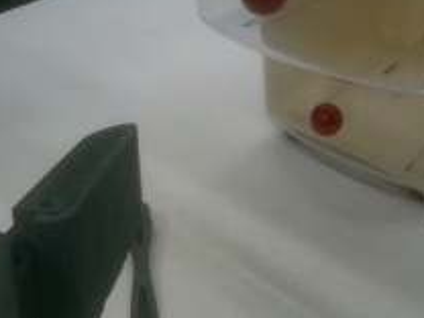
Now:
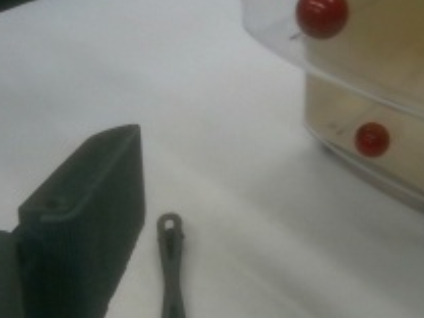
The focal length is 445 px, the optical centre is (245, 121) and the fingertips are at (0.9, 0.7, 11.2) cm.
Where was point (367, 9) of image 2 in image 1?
[317, 1]
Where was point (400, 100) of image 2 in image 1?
[346, 73]
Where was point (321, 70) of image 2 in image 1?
[275, 51]
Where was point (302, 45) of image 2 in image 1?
[257, 33]
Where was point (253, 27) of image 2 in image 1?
[209, 17]
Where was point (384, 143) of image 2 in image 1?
[337, 122]
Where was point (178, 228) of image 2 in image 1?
[147, 216]
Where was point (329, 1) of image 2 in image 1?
out of view
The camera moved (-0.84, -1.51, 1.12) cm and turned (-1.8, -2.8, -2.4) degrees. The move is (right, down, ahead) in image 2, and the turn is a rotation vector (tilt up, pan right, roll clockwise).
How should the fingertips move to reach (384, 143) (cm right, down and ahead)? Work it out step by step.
Match in image 1: (337, 122)
Lens distortion: small
Without the rotation = (337, 122) rotated by (1.8, 2.8, 2.4) degrees = (360, 112)
Shift in y = 112 − 143 = -31 px
Pixels from centre = 112 − 121 = -9 px
Depth = (focal length × move down − pixels from centre × move ahead) ÷ shift = (445 × (-1.51) − (-9) × 1.12) ÷ (-31) = (-671.95 − (-10.08)) ÷ (-31) = -661.87 ÷ (-31) = 21.4 cm
Right of the camera = (x − centre x) × depth ÷ focal length = (384 − 245) × 21.4 ÷ 445 = 6.7 cm
Down from the camera = (y − centre y) × depth ÷ focal length = (143 − 121) × 21.4 ÷ 445 = 1.1 cm
Offset = (right, down, depth) − fingertips = (6.7, 1.1, 21.4) − (0.9, 0.7, 11.2) = (5.8, 0.4, 10.2) cm
Is that point where the fingertips would close? no
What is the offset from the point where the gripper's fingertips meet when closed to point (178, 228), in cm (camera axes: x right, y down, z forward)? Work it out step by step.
Match in image 1: (147, 216)
Lens distortion: small
Without the rotation = (147, 216) rotated by (1.8, 2.8, 2.4) degrees = (167, 197)
Shift in y = 197 − 228 = -31 px
Pixels from centre = 197 − 121 = 76 px
Depth = (focal length × move down − pixels from centre × move ahead) ÷ shift = (445 × (-1.51) − 76 × 1.12) ÷ (-31) = (-671.95 − 85.12) ÷ (-31) = -757.07 ÷ (-31) = 24.4 cm
Right of the camera = (x − centre x) × depth ÷ focal length = (178 − 245) × 24.4 ÷ 445 = -3.7 cm
Down from the camera = (y − centre y) × depth ÷ focal length = (228 − 121) × 24.4 ÷ 445 = 5.9 cm
Offset = (right, down, depth) − fingertips = (-3.7, 5.9, 24.4) − (0.9, 0.7, 11.2) = (-4.6, 5.2, 13.2) cm
Is that point where the fingertips would close? no
